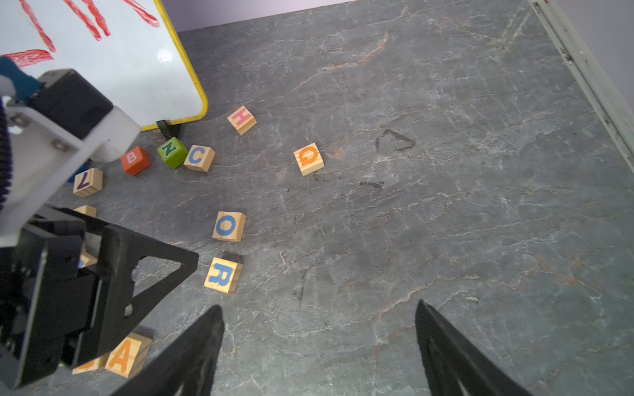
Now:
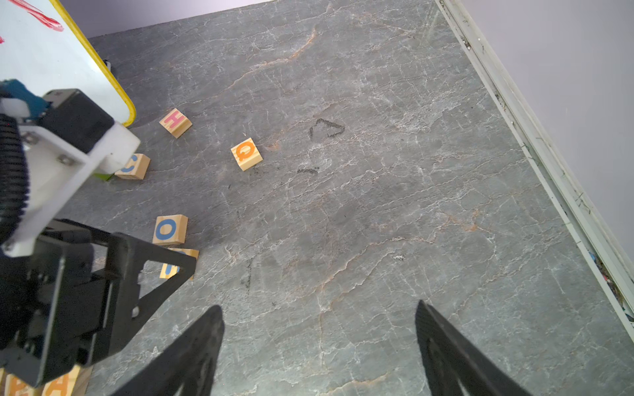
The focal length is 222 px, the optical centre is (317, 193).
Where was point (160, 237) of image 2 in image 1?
[220, 232]
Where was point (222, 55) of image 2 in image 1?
[290, 56]
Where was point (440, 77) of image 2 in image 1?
[534, 95]
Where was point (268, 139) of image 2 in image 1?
[331, 146]
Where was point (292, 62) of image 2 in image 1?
[361, 67]
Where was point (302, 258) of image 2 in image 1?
[359, 279]
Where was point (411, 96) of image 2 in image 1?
[496, 114]
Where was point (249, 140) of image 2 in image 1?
[312, 144]
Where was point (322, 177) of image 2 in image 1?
[386, 193]
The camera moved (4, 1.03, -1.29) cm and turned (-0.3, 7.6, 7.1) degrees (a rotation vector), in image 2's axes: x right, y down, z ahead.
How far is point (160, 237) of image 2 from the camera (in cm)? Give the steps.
Same point in image 1: (220, 232)
Lens distortion: small
Without the rotation = (220, 232) rotated by (0.3, -7.6, -7.1) degrees = (189, 248)
Parallax in x = 189 − 160 = 29 px
Pixels from centre = 189 − 317 = -128 px
Depth = (focal length × move right − pixels from centre × move ahead) ÷ parallax = (222 × 4 − (-128) × (-1.29)) ÷ 29 = (888 − 165.12) ÷ 29 = 722.88 ÷ 29 = 24.9 cm
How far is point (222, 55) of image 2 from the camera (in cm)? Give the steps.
Same point in image 1: (290, 56)
Lens distortion: small, but non-square pixels can throw off triangulation
Depth by eye ≈ 38.0 cm
